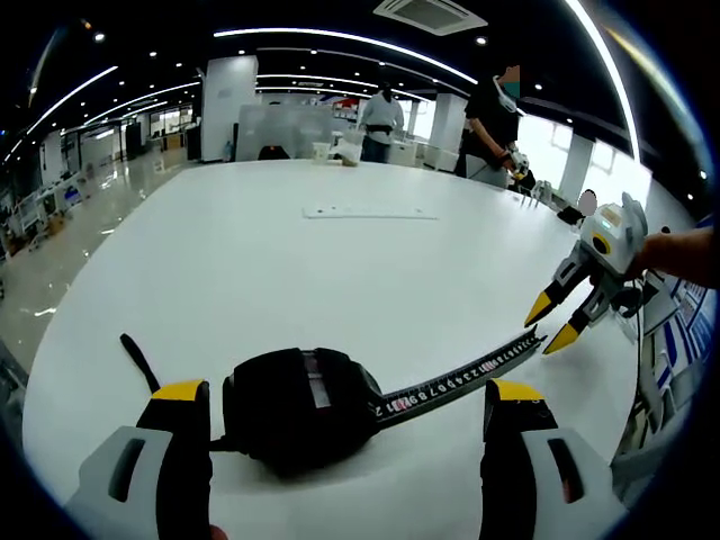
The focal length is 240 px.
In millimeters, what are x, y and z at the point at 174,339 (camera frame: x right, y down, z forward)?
(-179, 65, 182)

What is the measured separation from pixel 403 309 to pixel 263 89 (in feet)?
22.716

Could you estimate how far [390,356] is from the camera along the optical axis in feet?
0.697

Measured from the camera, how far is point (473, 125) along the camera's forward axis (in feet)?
3.665

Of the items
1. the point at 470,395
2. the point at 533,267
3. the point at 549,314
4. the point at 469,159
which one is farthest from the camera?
the point at 469,159

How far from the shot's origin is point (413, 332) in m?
0.240

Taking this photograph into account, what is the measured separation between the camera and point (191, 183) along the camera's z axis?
1.874 feet

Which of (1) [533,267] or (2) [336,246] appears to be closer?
(2) [336,246]

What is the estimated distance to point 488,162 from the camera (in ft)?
3.887

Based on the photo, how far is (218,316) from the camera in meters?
0.218

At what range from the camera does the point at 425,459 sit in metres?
0.133

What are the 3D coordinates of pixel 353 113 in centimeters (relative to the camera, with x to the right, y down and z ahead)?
(-0.7, -403.9, 497.2)

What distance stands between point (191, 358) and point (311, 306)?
0.137m

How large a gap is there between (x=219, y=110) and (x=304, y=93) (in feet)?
8.126

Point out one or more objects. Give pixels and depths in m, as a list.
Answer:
- black tape measure case (298, 411): 0.086 m

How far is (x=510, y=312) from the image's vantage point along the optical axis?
28.4 centimetres

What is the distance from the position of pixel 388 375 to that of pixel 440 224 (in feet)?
1.312

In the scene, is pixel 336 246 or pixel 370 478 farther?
pixel 336 246
